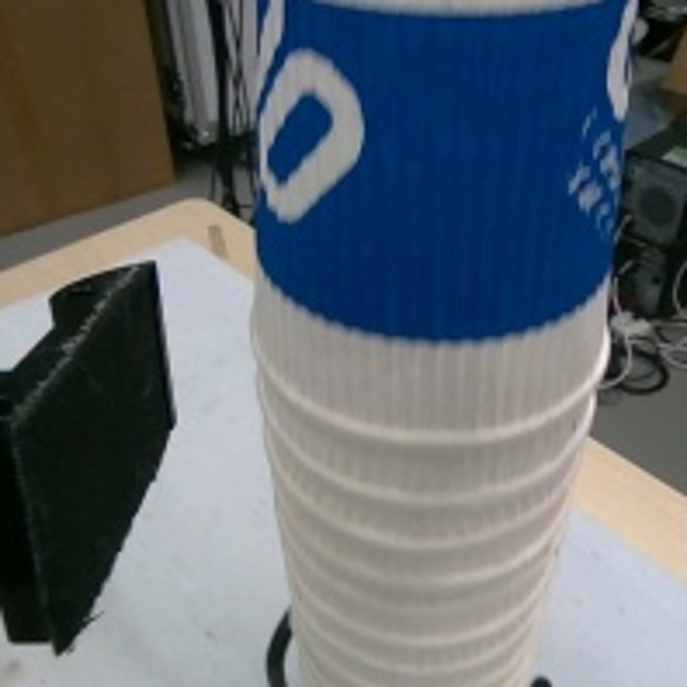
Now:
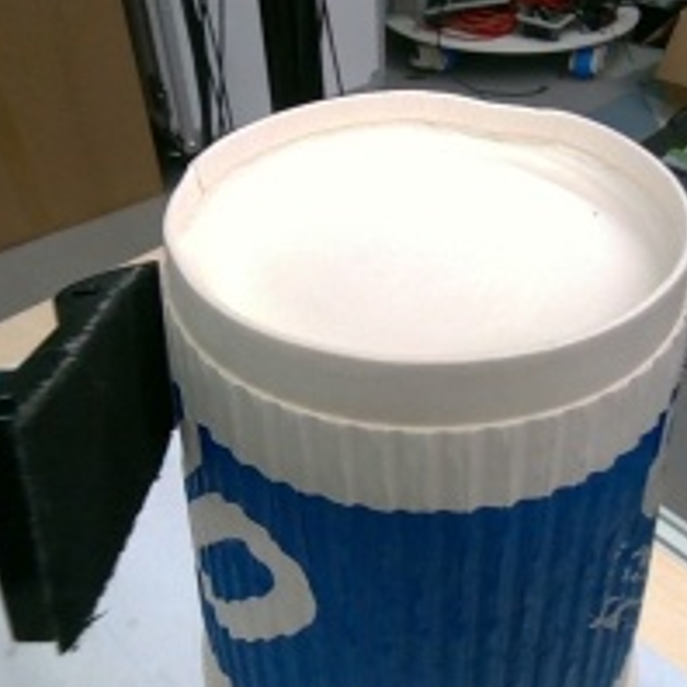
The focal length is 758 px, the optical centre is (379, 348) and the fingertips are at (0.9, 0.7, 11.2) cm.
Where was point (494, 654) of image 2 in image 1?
[488, 188]
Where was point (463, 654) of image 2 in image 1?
[490, 185]
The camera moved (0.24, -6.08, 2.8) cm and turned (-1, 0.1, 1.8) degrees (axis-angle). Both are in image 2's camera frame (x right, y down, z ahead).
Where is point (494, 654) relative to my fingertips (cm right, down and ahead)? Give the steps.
Same point in image 1: (488, 188)
Lens distortion: small
With the camera's turn undone = (488, 188) rotated by (1, -0.1, -1.8) degrees = (482, 171)
Shift in y = 171 - 654 = -483 px
Pixels from centre = 171 - 348 = -177 px
Depth = (focal length * move down - pixels from centre * move ahead) / shift = (758 * (-6.08) - (-177) * 2.8) / (-483) = (-4608.64 - (-495.6)) / (-483) = -4113.04 / (-483) = 8.5 cm
Right of the camera = (x - centre x) * depth / focal length = (494 - 379) * 8.5 / 758 = 1.3 cm
Down from the camera = (y - centre y) * depth / focal length = (654 - 348) * 8.5 / 758 = 3.4 cm
From the fingertips = (right, down, depth) - fingertips = (1.3, 3.4, 8.5) - (0.9, 0.7, 11.2) = (0.4, 2.7, -2.7) cm
Would the fingertips close on that exact spot? no
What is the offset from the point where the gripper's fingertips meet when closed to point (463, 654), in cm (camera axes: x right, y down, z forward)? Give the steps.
Same point in image 1: (490, 185)
Lens distortion: small
With the camera's turn undone = (490, 185) rotated by (1, -0.1, -1.8) degrees = (484, 168)
Shift in y = 168 - 654 = -486 px
Pixels from centre = 168 - 348 = -180 px
Depth = (focal length * move down - pixels from centre * move ahead) / shift = (758 * (-6.08) - (-180) * 2.8) / (-486) = (-4608.64 - (-504)) / (-486) = -4104.64 / (-486) = 8.4 cm
Right of the camera = (x - centre x) * depth / focal length = (463 - 379) * 8.4 / 758 = 0.9 cm
Down from the camera = (y - centre y) * depth / focal length = (654 - 348) * 8.4 / 758 = 3.4 cm
From the fingertips = (right, down, depth) - fingertips = (0.9, 3.4, 8.4) - (0.9, 0.7, 11.2) = (0.0, 2.7, -2.8) cm
Would the fingertips close on that exact spot? maybe
